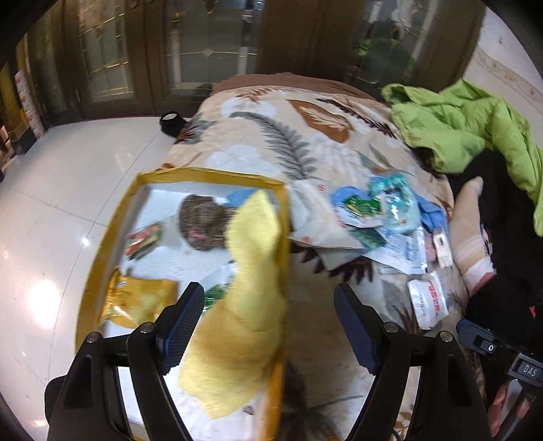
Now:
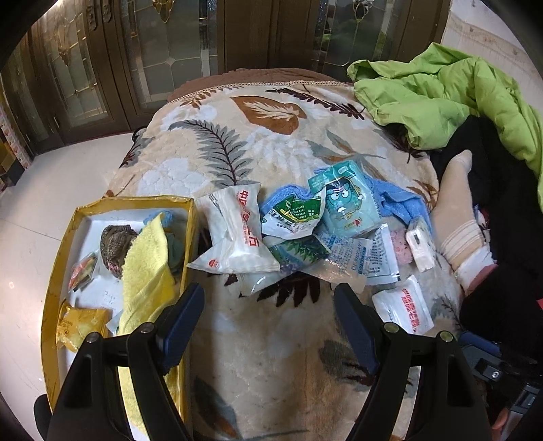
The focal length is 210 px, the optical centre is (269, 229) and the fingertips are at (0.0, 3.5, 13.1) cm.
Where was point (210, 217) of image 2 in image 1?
[290, 202]
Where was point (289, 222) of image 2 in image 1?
[357, 214]
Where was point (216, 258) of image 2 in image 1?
[308, 235]
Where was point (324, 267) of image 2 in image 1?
[383, 252]
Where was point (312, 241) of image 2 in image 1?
[373, 232]
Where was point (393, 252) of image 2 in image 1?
[424, 250]
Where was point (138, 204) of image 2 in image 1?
[223, 179]
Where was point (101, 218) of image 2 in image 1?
[166, 188]
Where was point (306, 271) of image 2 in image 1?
[368, 255]
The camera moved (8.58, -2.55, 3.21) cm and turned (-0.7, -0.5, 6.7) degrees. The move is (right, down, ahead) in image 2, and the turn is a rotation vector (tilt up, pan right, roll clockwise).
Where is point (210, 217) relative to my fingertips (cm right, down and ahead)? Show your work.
In image 1: (290, 202)
Lens distortion: small
With the camera's turn undone = (290, 202) rotated by (0.7, 0.5, -6.7) degrees = (288, 197)
Parallax in x = 288 - 210 = 78 px
Pixels from centre = 288 - 269 = 19 px
Depth = (focal length · move right - pixels from centre · move ahead) / parallax = (210 · 8.58 - 19 · 3.21) / 78 = (1801.8 - 60.99) / 78 = 1740.81 / 78 = 22.3 cm
Right of the camera ≈ -6.5 cm
Down from the camera ≈ -1.3 cm
From the fingertips = (right, down, depth) - fingertips = (-6.5, -1.3, 22.3) - (0.0, 3.5, 13.1) = (-6.5, -4.8, 9.2) cm
Is that point where the fingertips would close? no
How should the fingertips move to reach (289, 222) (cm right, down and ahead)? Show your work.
In image 1: (357, 214)
Lens distortion: too large to triangulate
Depth ≈ 20.3 cm
Right of the camera = (x - centre x) · depth / focal length = (289 - 269) · 20.3 / 210 = 1.9 cm
Down from the camera = (y - centre y) · depth / focal length = (222 - 229) · 20.3 / 210 = -0.7 cm
From the fingertips = (right, down, depth) - fingertips = (1.9, -0.7, 20.3) - (0.0, 3.5, 13.1) = (1.9, -4.2, 7.2) cm
Is that point where the fingertips would close? no
